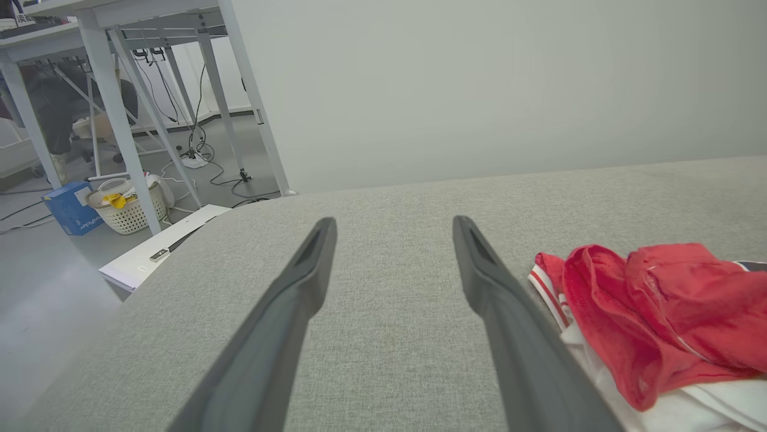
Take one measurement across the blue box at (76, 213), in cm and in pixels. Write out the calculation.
Actual size ≈ 21.3 cm
Endpoints: (63, 186), (86, 232)
Size in pixels = √((86 − 63)² + (232 − 186)²) = 51 px
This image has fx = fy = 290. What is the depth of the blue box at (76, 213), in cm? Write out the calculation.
Distance from the camera = focal length × actual size / size in pixels = 290 × 21.3 / 51 = 121.1 cm
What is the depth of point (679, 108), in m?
0.552
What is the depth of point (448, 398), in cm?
17.9
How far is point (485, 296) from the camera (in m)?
0.079
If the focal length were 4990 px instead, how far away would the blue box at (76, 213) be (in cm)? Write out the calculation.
Distance from the camera = focal length × actual size / size in pixels = 4990 × 21.3 / 51 = 2084.1 cm
